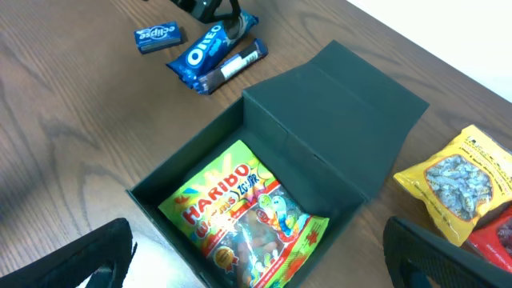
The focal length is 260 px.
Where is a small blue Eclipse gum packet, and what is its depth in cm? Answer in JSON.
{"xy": [157, 37], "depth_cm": 44.5}
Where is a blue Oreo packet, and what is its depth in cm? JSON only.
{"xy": [206, 52], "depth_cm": 41.6}
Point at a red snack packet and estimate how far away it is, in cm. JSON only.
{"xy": [490, 239], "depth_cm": 32.3}
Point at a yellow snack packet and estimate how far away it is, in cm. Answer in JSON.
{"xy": [461, 181], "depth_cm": 34.6}
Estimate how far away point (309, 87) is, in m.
0.40
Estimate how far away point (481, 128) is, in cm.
41.4
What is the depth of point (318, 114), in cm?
35.9
